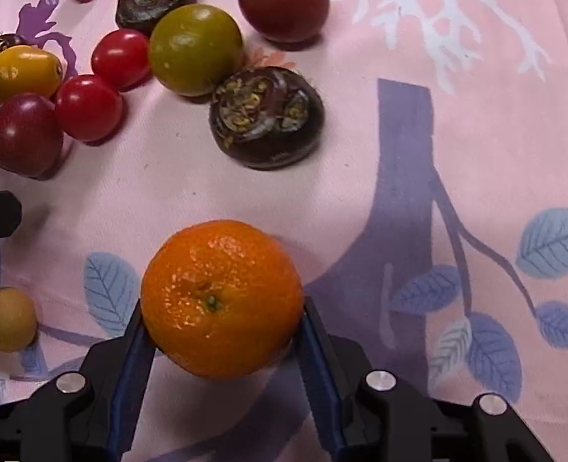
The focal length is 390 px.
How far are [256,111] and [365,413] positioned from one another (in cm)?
10.2

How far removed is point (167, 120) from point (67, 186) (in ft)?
0.18

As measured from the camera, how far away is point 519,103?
0.14 meters

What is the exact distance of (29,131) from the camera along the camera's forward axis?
0.440 ft

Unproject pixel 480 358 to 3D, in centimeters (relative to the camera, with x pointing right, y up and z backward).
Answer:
(7.1, -4.5, -12.1)

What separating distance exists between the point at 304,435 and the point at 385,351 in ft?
0.13

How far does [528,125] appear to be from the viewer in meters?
0.14

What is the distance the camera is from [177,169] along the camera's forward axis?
0.15 meters

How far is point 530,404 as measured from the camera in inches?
4.43

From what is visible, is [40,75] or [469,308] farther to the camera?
[40,75]

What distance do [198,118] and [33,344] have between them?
0.404 feet

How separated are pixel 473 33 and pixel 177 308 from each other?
171 mm

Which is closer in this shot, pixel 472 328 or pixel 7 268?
pixel 472 328

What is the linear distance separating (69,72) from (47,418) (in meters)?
0.18

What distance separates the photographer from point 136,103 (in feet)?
0.53

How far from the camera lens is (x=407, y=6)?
15.9 centimetres

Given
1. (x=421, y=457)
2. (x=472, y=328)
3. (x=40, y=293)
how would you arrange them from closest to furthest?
1. (x=421, y=457)
2. (x=472, y=328)
3. (x=40, y=293)

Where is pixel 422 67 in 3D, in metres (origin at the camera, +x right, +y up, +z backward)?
(0.062, 0.069, -0.151)

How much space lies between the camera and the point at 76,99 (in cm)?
13.8

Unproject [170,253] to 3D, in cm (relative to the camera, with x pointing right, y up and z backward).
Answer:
(-2.9, -0.6, -9.9)

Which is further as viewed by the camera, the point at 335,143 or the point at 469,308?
the point at 335,143

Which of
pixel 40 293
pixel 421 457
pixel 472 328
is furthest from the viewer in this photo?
pixel 40 293

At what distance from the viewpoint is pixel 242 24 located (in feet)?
0.55
